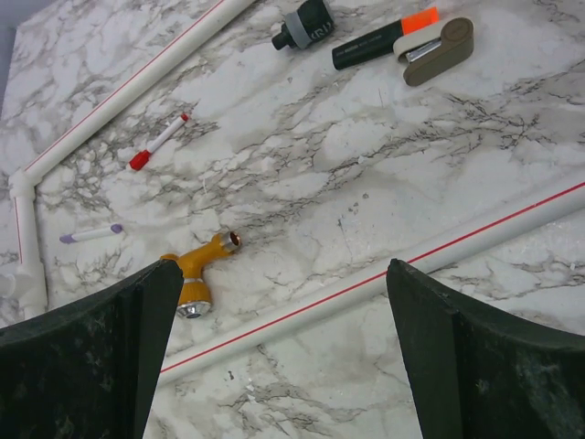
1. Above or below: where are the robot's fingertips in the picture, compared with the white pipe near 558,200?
In the picture, the robot's fingertips are below the white pipe near 558,200.
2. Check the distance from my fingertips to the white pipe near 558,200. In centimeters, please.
About 23.3 cm straight-line.
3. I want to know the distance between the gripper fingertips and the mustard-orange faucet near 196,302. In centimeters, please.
Something like 25.0 cm.
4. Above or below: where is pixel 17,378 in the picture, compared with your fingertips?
Pixel 17,378 appears below the fingertips in the picture.
